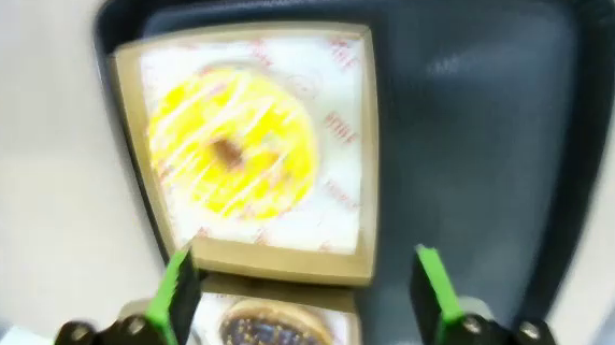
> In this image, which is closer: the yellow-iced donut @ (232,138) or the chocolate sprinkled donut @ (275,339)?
the yellow-iced donut
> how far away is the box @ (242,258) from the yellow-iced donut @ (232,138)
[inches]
3 in
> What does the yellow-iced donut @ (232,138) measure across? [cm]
9 cm
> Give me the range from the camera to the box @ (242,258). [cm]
24 cm
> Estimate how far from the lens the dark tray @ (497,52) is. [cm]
18 cm
